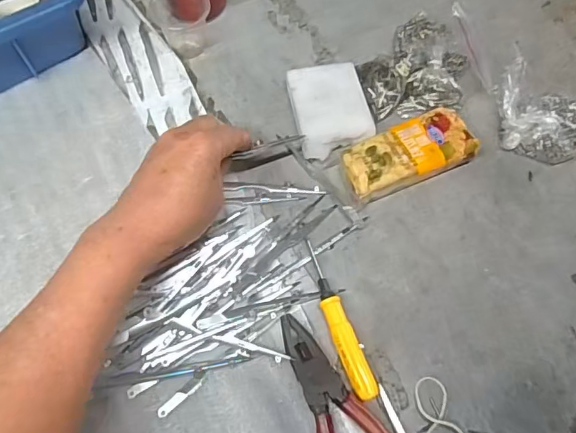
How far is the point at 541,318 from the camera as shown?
37.2 centimetres

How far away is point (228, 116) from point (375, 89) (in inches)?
5.08

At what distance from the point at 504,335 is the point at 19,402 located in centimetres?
30.5

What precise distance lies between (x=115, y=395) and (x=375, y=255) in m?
0.208

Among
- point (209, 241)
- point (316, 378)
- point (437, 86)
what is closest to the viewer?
point (316, 378)

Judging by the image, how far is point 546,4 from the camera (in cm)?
49.0

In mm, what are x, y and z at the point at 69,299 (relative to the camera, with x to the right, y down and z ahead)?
(-113, 42, 259)

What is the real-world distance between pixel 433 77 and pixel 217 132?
21.1cm

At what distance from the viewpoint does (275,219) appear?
0.394m

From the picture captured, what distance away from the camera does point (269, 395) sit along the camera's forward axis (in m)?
0.342

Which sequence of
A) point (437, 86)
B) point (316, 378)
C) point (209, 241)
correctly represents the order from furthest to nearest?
point (437, 86)
point (209, 241)
point (316, 378)

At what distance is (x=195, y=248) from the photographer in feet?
1.236

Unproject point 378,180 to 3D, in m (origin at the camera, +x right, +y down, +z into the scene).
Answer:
(0.069, -0.028, 0.383)

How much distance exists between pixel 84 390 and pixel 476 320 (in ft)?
0.864

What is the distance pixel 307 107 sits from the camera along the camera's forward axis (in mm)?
412

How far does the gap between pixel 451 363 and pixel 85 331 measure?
242 mm

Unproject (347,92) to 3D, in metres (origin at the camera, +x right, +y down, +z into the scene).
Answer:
(0.050, -0.106, 0.422)

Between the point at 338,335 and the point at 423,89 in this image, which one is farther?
the point at 423,89

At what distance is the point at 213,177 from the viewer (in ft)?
1.050

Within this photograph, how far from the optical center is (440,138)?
39.4 centimetres

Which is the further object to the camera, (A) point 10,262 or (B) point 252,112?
(B) point 252,112

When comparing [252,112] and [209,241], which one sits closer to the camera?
[209,241]

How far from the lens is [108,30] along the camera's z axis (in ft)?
1.514
